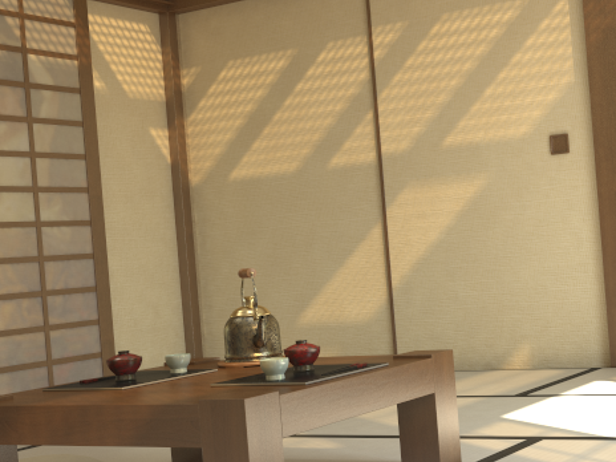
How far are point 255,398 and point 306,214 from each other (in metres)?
4.26

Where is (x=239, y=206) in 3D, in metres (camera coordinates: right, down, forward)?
(-0.41, -0.15, 7.15)

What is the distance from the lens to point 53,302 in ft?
20.7

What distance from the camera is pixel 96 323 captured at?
6533 mm

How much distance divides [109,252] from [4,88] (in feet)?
3.76

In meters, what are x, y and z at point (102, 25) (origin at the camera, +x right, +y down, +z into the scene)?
(-1.17, -1.17, 6.93)

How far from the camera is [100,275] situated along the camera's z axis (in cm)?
658

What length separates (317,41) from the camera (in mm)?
6801

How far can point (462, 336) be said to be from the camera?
20.6 ft

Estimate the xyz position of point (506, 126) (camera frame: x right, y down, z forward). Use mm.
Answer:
(1039, -547, 6115)

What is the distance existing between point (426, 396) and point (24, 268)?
11.0 ft

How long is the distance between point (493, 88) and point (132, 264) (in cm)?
234

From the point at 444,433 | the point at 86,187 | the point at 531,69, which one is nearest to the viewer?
the point at 444,433

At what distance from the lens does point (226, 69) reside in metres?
7.18

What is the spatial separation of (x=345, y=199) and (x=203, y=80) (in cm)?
125

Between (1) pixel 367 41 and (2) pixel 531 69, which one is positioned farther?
(1) pixel 367 41

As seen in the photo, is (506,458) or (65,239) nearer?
(506,458)

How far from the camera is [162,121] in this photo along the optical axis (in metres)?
7.28

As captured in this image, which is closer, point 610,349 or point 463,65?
point 610,349

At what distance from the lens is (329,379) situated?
9.76ft

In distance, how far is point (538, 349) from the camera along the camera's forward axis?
238 inches

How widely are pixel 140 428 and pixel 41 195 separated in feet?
12.2

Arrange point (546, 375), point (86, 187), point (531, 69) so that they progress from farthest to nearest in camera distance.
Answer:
point (86, 187), point (531, 69), point (546, 375)
